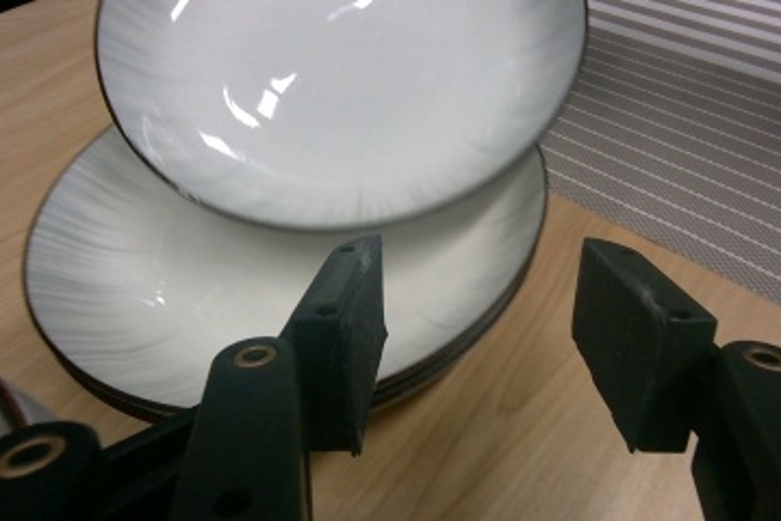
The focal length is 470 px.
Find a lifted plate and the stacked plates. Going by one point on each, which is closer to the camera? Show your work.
Lifted plate: pixel (337, 98), depth ≈ 19.4 cm
Stacked plates: pixel (196, 294), depth ≈ 17.2 cm
Depths: 17.2 < 19.4
Closer: stacked plates
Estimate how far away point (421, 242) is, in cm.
18.4
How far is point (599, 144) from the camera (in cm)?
23.6
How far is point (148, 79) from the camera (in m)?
0.183
